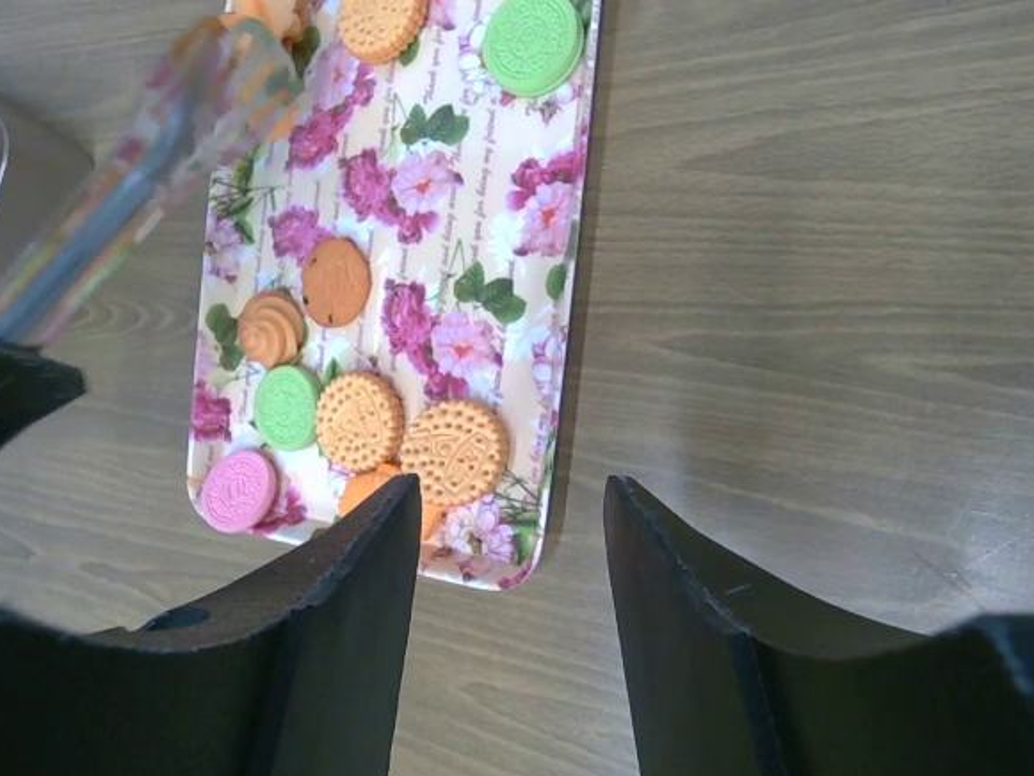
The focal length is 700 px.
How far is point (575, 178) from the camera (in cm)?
28.5
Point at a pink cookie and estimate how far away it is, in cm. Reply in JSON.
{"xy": [239, 493], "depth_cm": 36.1}
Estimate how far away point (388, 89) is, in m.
0.334
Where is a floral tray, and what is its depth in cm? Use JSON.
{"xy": [449, 177], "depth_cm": 31.9}
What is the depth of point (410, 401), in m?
0.330
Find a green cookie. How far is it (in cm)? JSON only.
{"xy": [534, 36], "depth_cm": 29.4}
